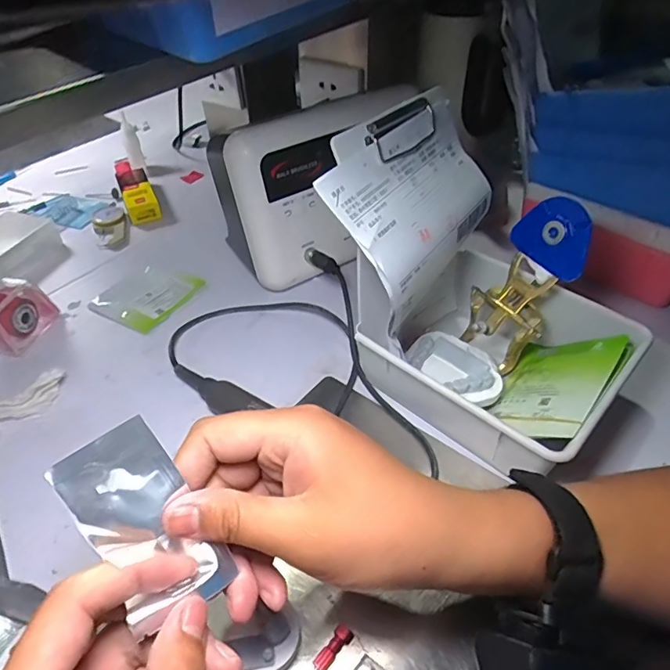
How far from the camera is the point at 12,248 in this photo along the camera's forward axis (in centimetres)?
52.1

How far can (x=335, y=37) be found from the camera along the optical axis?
1.720 feet

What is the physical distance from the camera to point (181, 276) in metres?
0.529

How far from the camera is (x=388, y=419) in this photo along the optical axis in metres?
0.401

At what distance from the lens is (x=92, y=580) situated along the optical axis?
0.196m

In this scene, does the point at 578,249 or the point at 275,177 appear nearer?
the point at 578,249

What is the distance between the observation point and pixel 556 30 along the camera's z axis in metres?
0.506

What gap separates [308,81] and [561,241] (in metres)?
0.361

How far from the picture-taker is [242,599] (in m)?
0.224

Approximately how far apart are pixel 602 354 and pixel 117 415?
37.7 cm

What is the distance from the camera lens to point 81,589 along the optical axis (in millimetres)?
192

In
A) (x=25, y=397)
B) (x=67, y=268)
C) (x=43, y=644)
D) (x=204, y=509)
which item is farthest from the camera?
(x=67, y=268)

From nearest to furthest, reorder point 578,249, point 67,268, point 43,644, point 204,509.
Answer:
point 43,644 < point 204,509 < point 578,249 < point 67,268

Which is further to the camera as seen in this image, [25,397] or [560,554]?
[25,397]

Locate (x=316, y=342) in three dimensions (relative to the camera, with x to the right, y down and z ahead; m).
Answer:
(-0.017, 0.007, 0.453)

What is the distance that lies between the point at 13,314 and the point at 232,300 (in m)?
0.190

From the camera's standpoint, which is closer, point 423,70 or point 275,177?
point 275,177

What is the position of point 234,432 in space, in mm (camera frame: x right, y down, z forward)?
(-46, 45, 229)

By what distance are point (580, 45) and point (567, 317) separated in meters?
0.296

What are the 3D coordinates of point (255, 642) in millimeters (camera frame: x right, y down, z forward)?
(-43, 167, 272)

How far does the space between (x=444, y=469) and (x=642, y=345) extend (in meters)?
0.168

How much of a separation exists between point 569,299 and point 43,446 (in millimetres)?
427

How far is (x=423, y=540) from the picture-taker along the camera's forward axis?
21.4 centimetres
